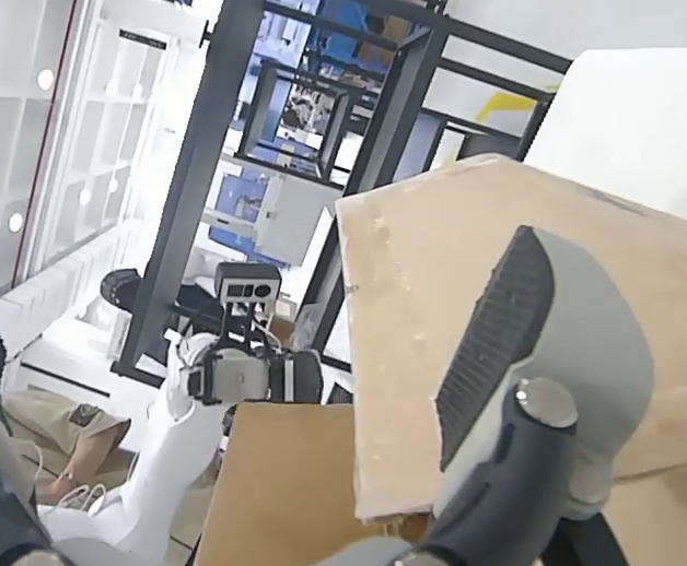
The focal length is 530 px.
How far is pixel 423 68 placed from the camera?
2.677 feet

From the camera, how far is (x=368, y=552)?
0.070m

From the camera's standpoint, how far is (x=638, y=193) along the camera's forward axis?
0.516m

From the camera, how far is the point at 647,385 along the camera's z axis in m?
0.089

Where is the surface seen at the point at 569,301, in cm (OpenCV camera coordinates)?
(3.5, 0.3, 9.2)

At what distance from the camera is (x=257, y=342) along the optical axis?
52.5 cm

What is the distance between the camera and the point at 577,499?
0.087 metres

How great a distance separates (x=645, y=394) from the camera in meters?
0.088

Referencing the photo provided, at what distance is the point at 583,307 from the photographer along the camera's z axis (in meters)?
0.091

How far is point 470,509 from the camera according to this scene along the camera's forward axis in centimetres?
7.6
